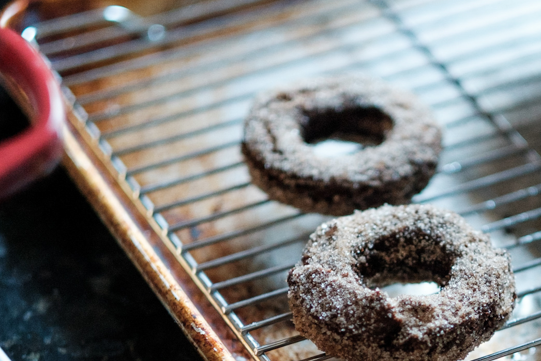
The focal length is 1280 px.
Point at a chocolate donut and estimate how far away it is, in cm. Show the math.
Pixel: (399, 260)
Endpoints: (289, 290), (513, 286)
Size in pixels = √((513 - 289)² + (290 - 286)²) = 224 px
Real size ≈ 7.9 cm
Distance from the camera = focal length · real size / size in pixels = 1280 · 7.9 / 224 = 45.1 cm
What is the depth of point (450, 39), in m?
0.60
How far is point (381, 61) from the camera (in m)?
0.60
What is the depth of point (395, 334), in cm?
43.7
